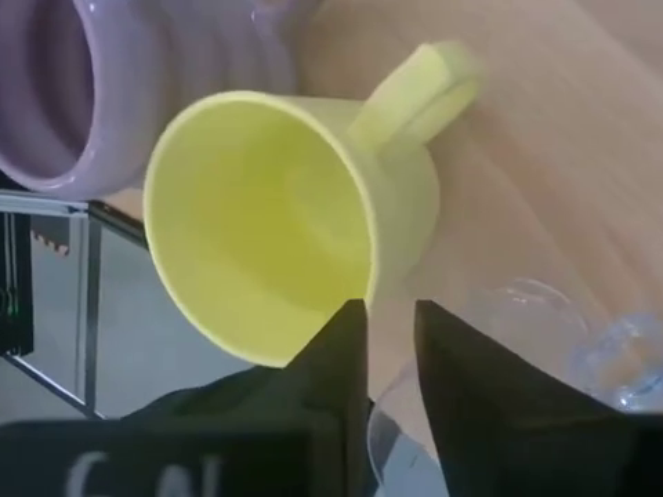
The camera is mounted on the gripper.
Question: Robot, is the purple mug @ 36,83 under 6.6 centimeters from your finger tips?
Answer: no

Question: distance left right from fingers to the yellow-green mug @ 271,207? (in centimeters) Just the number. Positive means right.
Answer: -4.5

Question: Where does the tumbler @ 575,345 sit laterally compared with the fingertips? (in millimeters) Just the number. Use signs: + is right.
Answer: 87

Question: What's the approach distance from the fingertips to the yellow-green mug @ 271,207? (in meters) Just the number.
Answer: 0.092

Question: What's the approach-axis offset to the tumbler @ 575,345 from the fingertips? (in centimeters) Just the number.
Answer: 7.3

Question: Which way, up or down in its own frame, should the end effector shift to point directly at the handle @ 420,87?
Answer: up

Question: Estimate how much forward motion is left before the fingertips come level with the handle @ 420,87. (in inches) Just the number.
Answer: 1.3

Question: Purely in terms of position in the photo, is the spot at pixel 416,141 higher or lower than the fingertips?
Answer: higher

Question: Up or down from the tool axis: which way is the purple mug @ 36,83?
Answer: up

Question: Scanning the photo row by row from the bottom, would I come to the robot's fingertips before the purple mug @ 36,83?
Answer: yes

